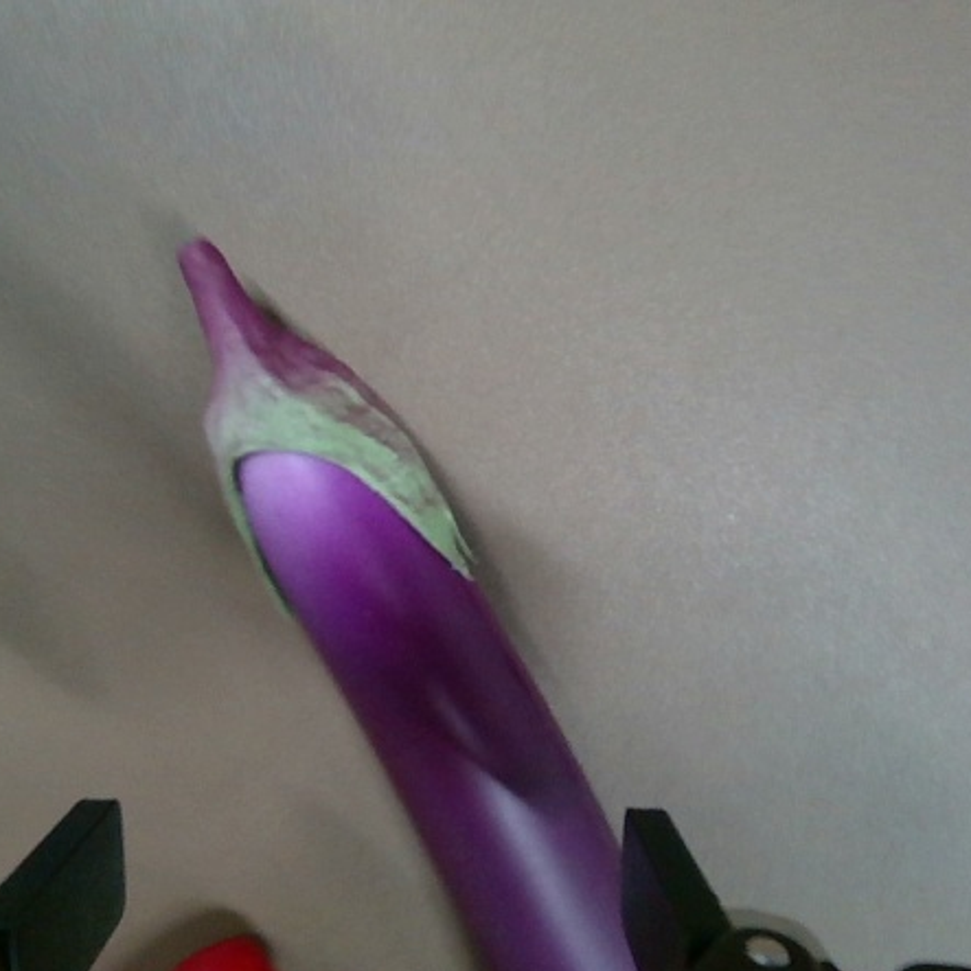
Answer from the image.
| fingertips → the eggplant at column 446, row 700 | 3 cm. |
